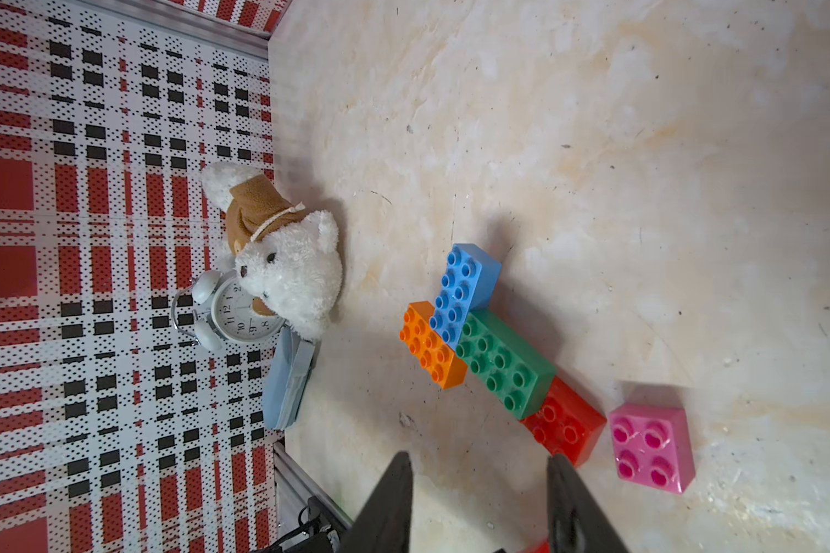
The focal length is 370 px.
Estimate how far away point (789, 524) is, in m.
0.159
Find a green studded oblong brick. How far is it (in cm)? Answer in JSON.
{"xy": [516, 373], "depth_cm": 21.6}
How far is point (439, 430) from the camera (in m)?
0.338
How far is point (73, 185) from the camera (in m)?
0.567
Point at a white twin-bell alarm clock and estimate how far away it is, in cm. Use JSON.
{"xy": [227, 320], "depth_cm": 55.7}
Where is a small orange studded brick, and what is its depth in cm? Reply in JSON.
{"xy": [439, 361], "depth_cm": 27.1}
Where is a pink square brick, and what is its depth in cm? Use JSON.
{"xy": [648, 430], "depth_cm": 17.8}
